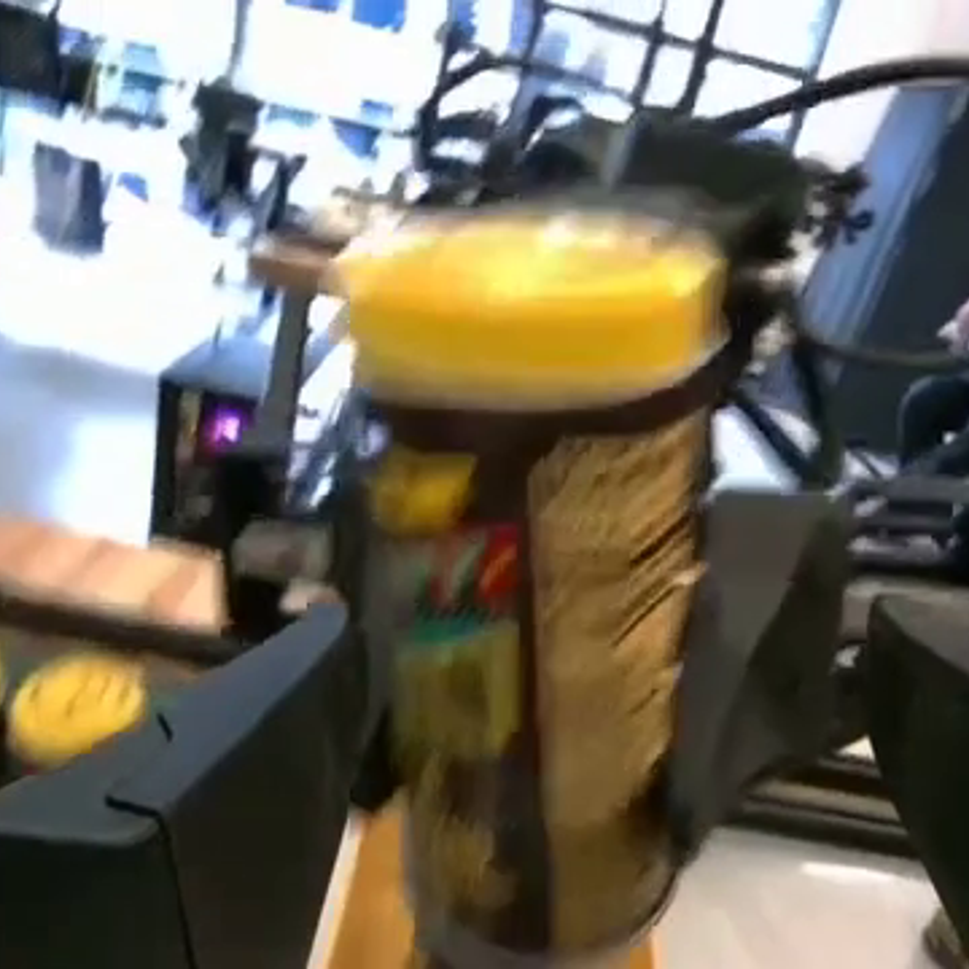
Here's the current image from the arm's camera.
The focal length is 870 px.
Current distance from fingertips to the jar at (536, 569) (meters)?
0.014 m.
